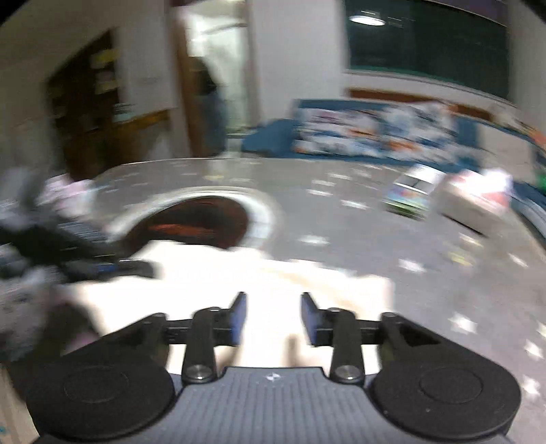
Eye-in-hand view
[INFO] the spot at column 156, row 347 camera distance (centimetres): 6.5
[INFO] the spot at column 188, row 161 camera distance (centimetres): 69.7
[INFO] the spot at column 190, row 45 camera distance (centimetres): 199.3
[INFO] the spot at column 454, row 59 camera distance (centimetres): 167.5
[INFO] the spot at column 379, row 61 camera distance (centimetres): 202.9
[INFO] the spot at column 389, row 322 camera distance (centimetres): 8.0
